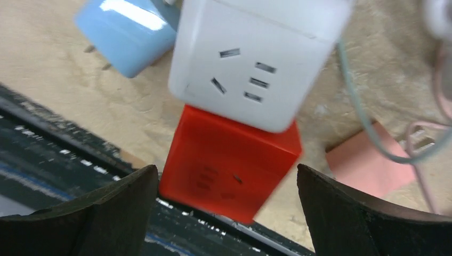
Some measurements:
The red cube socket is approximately 5.5 centimetres in width.
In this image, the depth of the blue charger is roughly 11.3 centimetres.
